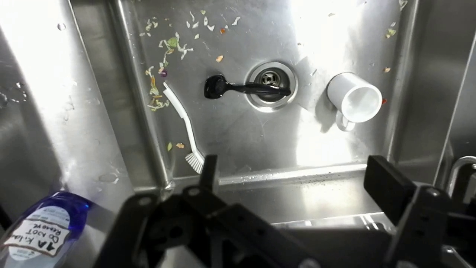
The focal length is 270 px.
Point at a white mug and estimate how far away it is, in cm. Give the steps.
Pixel: (354, 95)
Edge pixels: (347, 72), (362, 122)
Size in the image = sqrt((362 - 347)^2 + (122 - 72)^2) = 52 px
True size: about 12.0 cm
Distance from the camera = focal length * true size / size in the image = 270 * 12.0 / 52 = 62.3 cm
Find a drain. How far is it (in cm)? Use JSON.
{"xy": [273, 73], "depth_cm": 63.7}
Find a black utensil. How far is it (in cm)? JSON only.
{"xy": [217, 86], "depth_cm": 62.3}
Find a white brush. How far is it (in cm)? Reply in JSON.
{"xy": [194, 158], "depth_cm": 72.9}
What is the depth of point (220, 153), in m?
0.73
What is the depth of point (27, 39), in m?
0.41
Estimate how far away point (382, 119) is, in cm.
70.5
